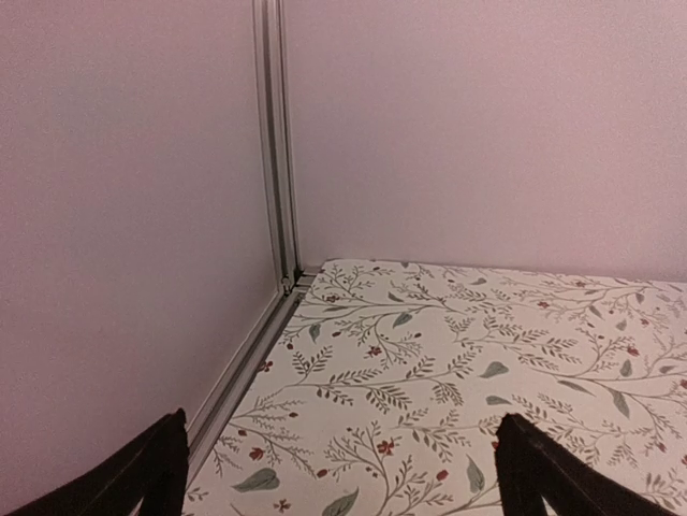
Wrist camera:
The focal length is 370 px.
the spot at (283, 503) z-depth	206mm
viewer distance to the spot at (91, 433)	194mm
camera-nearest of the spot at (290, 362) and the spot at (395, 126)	The spot at (290, 362)
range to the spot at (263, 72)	421mm
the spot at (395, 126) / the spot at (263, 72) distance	182mm
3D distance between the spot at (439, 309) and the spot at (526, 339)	107mm
